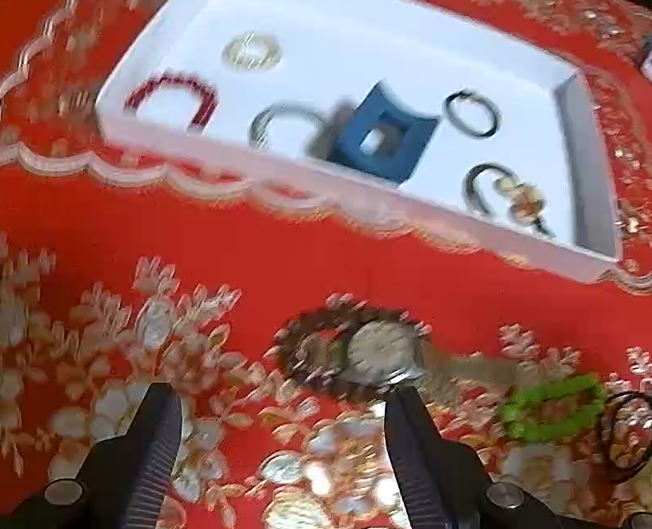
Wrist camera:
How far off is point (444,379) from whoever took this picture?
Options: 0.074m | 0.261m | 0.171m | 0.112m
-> 0.261m
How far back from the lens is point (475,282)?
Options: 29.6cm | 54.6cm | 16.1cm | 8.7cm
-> 29.6cm
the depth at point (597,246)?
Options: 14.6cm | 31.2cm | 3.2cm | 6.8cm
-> 31.2cm
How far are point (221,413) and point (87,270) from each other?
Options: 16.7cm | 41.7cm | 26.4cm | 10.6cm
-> 10.6cm
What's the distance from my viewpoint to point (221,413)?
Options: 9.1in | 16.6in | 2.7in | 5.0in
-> 9.1in
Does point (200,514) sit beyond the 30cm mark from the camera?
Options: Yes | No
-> No
